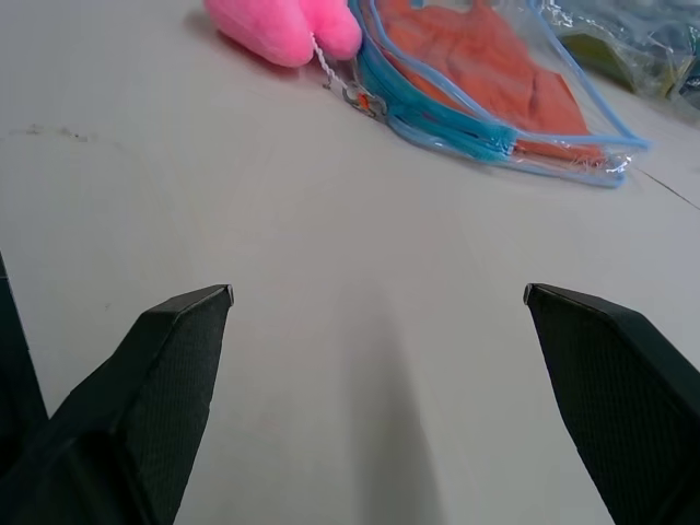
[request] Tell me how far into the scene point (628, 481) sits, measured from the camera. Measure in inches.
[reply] 2.6
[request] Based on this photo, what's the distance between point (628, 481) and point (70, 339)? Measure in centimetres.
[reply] 12.7
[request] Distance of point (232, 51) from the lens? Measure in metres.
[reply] 0.269
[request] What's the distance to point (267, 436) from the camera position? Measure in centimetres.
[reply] 11.0
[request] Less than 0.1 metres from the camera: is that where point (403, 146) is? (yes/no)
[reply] No.
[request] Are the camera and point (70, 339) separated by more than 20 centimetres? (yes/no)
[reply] No.
